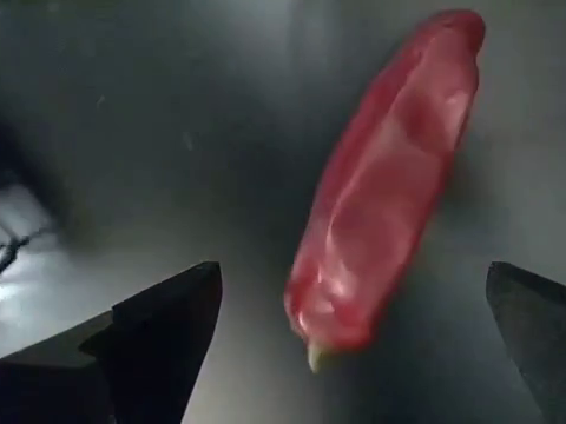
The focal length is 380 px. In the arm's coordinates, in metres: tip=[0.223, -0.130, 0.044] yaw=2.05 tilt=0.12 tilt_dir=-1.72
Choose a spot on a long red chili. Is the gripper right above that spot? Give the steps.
Long red chili: pixel (381, 187)
Where the gripper would land: (360, 262)
Gap right in the picture ≈ 0.006 m
Gap up in the picture ≈ 0.024 m
Picture right, in the arm's axes = (cos(yaw), sin(yaw)) = (cos(2.05), sin(2.05)) = (-0.461, 0.887)
Picture up, in the arm's axes = (-sin(yaw), cos(yaw)) = (-0.887, -0.461)
Move = gap right · picture right + gap up · picture up = 0.006 · (-0.461, 0.887) + 0.024 · (-0.887, -0.461) = (-0.024, -0.006) m
Target = tip + move = (0.223, -0.130) + (-0.024, -0.006) = (0.199, -0.136) m
Distance to move = √((-0.024)² + (-0.006)²) = 0.025 m
Lined up (within 0.02 m)? 0.025 ≥ 0.02, so no
